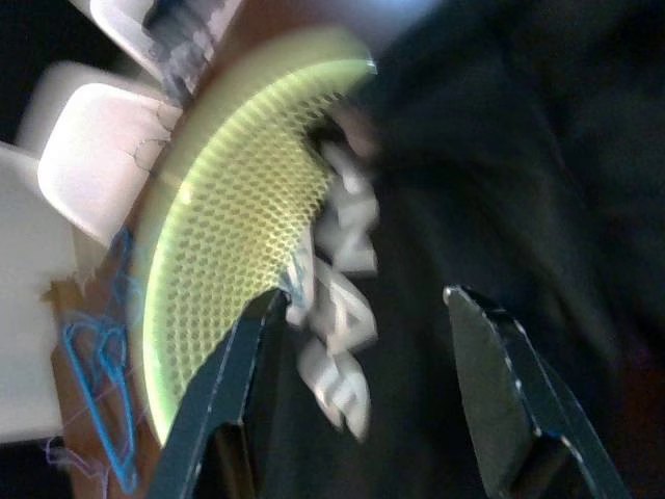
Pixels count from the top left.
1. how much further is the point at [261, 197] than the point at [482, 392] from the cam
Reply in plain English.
It's 19 cm farther away.
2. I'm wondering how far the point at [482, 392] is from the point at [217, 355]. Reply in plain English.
They're about 5 cm apart.
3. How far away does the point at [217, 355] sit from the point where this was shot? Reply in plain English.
Maybe 8 cm.
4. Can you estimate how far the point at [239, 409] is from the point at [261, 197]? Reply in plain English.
Just about 22 cm.
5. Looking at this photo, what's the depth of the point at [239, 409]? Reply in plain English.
Looks like 7 cm.
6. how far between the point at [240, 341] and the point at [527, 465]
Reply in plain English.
Close to 5 cm.
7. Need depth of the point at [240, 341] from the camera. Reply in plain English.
Maybe 8 cm.
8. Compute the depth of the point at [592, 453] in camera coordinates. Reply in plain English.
That's 6 cm.
